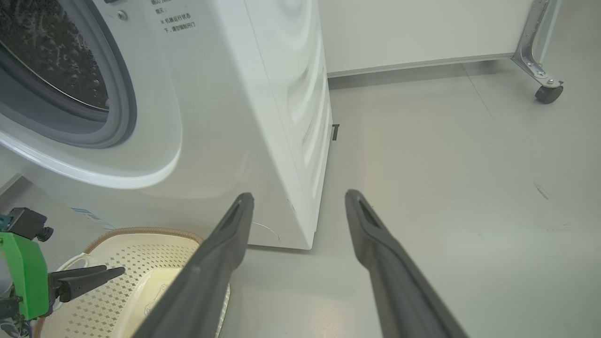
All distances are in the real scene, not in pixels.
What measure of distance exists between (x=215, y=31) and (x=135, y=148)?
0.839 feet

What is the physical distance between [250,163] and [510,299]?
45.1 centimetres

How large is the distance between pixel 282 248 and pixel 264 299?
10.1 centimetres

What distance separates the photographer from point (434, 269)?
1.329ft

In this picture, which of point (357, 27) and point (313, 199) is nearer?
point (313, 199)

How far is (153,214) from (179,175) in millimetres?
190

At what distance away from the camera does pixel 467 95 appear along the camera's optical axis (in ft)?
2.311

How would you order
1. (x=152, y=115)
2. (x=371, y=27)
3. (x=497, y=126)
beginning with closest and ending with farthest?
(x=152, y=115), (x=497, y=126), (x=371, y=27)

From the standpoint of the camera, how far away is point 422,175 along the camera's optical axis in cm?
54.6

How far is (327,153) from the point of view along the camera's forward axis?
23.66 inches

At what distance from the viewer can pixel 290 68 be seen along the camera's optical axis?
0.321m

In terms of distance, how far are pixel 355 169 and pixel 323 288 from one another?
296 millimetres

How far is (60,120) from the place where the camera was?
36.5 centimetres

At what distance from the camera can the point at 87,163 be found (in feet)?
1.309

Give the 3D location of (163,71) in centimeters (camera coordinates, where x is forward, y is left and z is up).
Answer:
(22.8, 13.6, 9.8)

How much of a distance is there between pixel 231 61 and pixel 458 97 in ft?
2.488

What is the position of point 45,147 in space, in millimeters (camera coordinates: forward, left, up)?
(385, 444, 39)

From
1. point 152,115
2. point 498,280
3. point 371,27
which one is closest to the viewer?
point 152,115

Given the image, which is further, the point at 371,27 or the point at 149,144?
the point at 371,27

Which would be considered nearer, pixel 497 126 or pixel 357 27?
pixel 497 126

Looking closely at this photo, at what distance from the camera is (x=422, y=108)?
0.704m

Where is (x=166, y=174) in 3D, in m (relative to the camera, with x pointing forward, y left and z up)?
(0.340, 0.197, -0.008)

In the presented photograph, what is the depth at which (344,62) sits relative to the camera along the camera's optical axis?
0.762 metres
